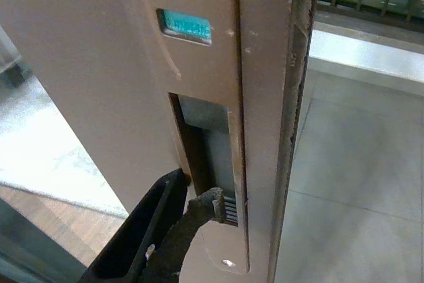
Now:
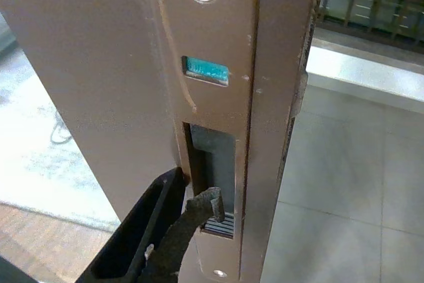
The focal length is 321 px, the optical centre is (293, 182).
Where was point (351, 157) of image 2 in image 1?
[390, 151]
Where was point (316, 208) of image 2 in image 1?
[354, 203]
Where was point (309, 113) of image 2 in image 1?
[345, 107]
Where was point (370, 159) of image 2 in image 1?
[409, 154]
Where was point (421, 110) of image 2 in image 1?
out of view
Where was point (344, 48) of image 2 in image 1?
[381, 38]
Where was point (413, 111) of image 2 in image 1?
out of view
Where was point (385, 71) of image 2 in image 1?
out of view
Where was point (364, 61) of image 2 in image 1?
[402, 51]
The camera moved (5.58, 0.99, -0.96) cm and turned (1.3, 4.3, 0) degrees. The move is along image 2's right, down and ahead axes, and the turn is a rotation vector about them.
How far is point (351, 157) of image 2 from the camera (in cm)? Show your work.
In image 1: (390, 151)
Lens distortion: small
Without the rotation = (390, 151) rotated by (-1.3, -4.3, 0) degrees = (364, 159)
Parallax in x = 364 - 351 = 13 px
Pixels from centre = 364 - 293 = 71 px
Depth = (focal length * move right - pixels from centre * move ahead) / parallax = (321 * 5.58 - 71 * (-0.96)) / 13 = (1791.18 - (-68.16)) / 13 = 1859.34 / 13 = 143.0 cm
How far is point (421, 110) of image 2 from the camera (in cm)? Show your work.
In image 1: out of view, so can't triangulate
Depth ~ 165.4 cm
